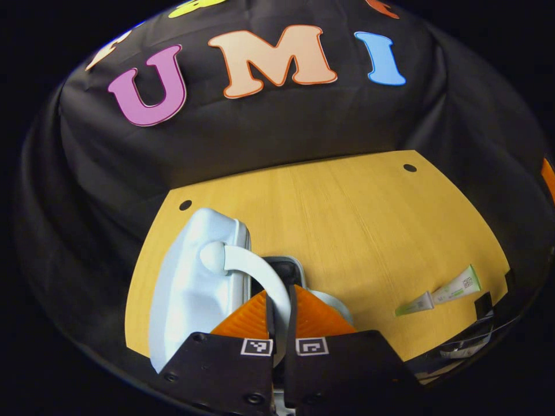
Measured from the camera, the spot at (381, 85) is 15.8 in away.
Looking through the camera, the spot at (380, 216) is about 16.5 in away.
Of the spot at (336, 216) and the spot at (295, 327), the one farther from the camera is the spot at (336, 216).
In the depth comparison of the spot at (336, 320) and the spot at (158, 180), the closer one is the spot at (336, 320).
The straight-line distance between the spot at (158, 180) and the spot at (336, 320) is 30.8 in.
